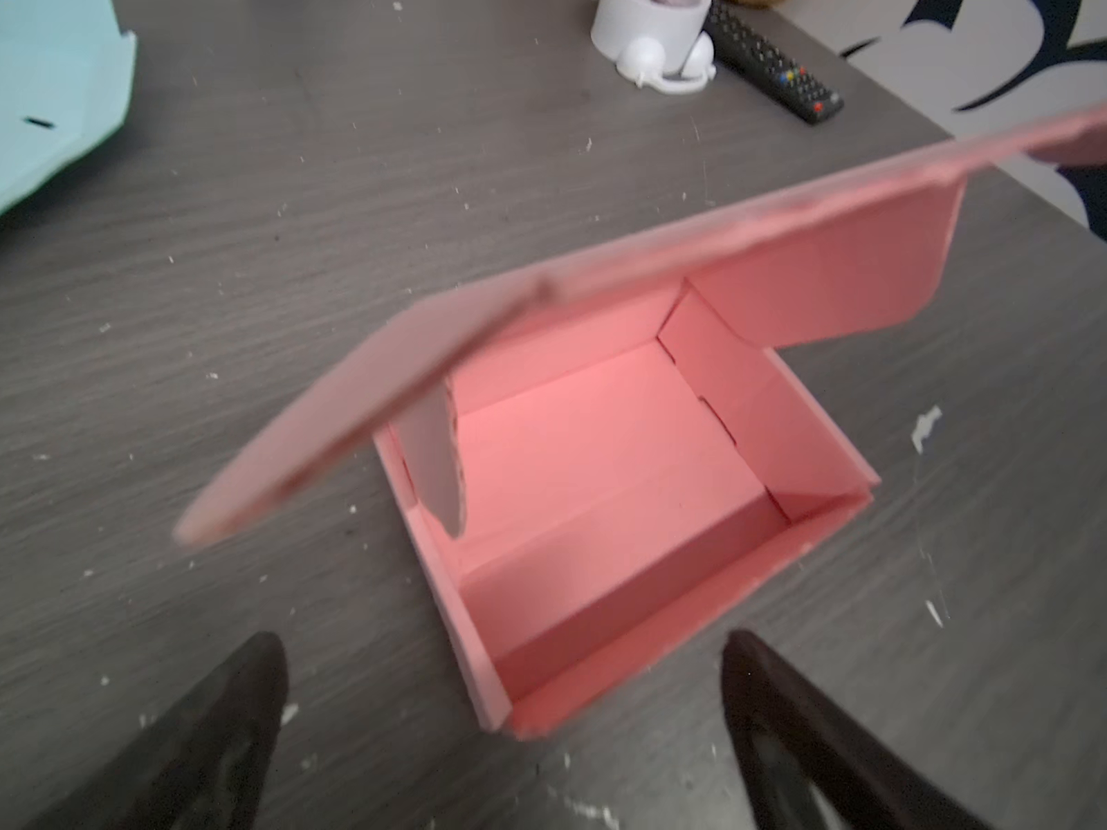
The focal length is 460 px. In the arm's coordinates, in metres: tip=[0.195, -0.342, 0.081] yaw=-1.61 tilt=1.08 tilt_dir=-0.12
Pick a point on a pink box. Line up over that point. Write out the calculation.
Pink box: pixel (620, 465)
Where the gripper would land: (475, 677)
Offset right in the picture ≈ 0.065 m
Offset up in the picture ≈ 0.079 m
Picture right, in the arm's axes = (cos(yaw), sin(yaw)) = (cos(-1.61), sin(-1.61)) = (-0.039, -0.999)
Picture up, in the arm's axes = (-sin(yaw), cos(yaw)) = (0.999, -0.039)
Move = offset right × picture right + offset up × picture up = 0.065 × (-0.039, -0.999) + 0.079 × (0.999, -0.039) = (0.076, -0.068) m
Target = tip + move = (0.195, -0.342) + (0.076, -0.068) = (0.271, -0.410) m
Distance to move = √(0.076² + (-0.068)²) = 0.102 m
Lined up to begin with (within 0.02 m)? 0.102 ≥ 0.02, so no
